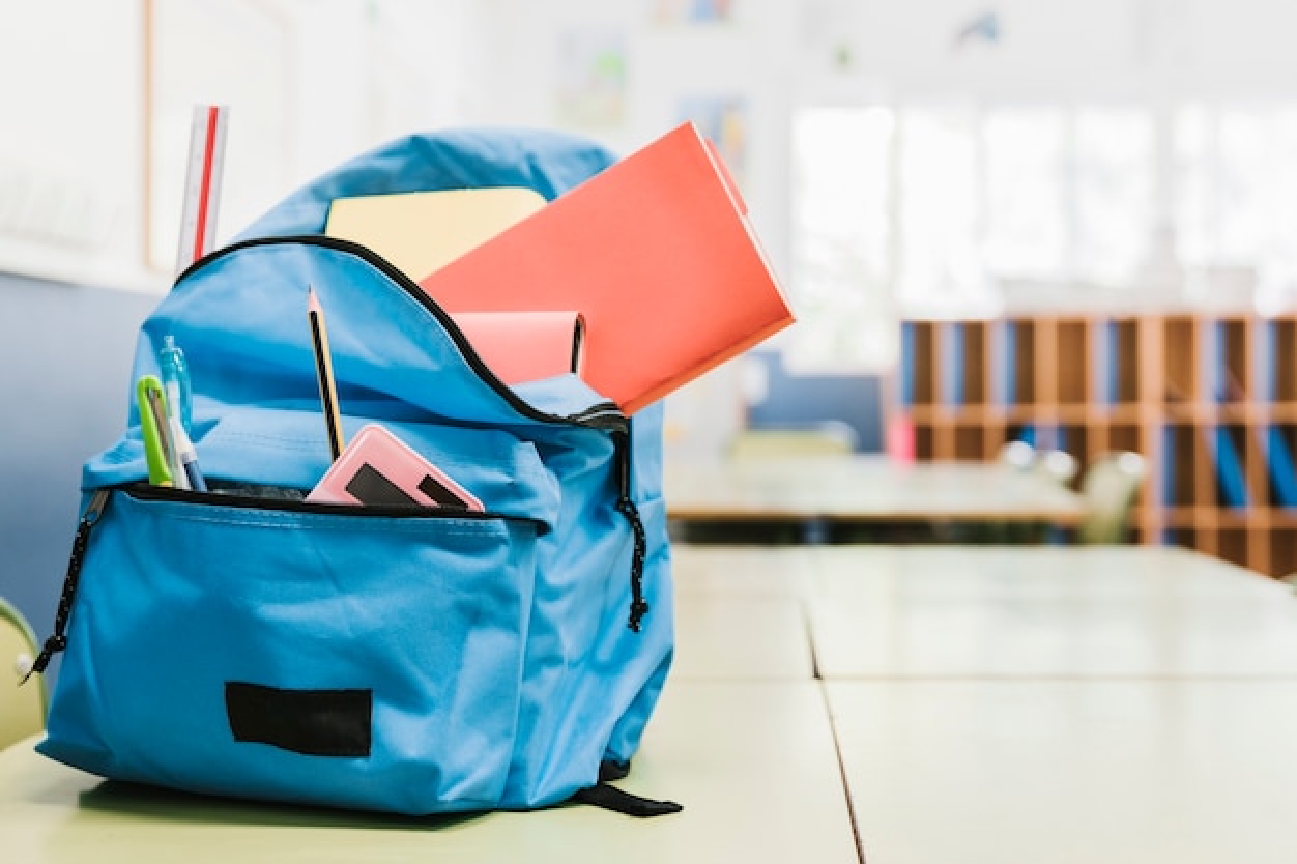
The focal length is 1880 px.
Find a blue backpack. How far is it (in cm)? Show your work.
Pixel: (367, 589)
Endpoints: (311, 800), (454, 135)
Apparent size = sqrt((454 - 311)**2 + (800 - 135)**2) = 680 px
Physical size ~ 38.6 cm
Distance = focal length * physical size / apparent size = 1880 * 38.6 / 680 = 106.7 cm
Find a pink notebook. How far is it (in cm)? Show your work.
Pixel: (527, 342)
Endpoints: (465, 334), (583, 349)
Apparent size = sqrt((583 - 465)**2 + (349 - 334)**2) = 119 px
Physical size ~ 7.2 cm
Distance = focal length * physical size / apparent size = 1880 * 7.2 / 119 = 113.7 cm
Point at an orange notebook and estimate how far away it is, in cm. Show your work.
Pixel: (635, 272)
Endpoints: (419, 280), (771, 272)
Apparent size = sqrt((771 - 419)**2 + (280 - 272)**2) = 352 px
Physical size ~ 21.8 cm
Distance = focal length * physical size / apparent size = 1880 * 21.8 / 352 = 116.4 cm
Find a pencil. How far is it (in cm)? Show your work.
Pixel: (324, 373)
Endpoints: (309, 286), (338, 454)
Apparent size = sqrt((338 - 309)**2 + (454 - 286)**2) = 170 px
Physical size ~ 9.6 cm
Distance = focal length * physical size / apparent size = 1880 * 9.6 / 170 = 106.2 cm
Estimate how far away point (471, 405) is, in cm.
107.7
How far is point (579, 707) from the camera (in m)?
1.12
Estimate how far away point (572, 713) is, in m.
1.12
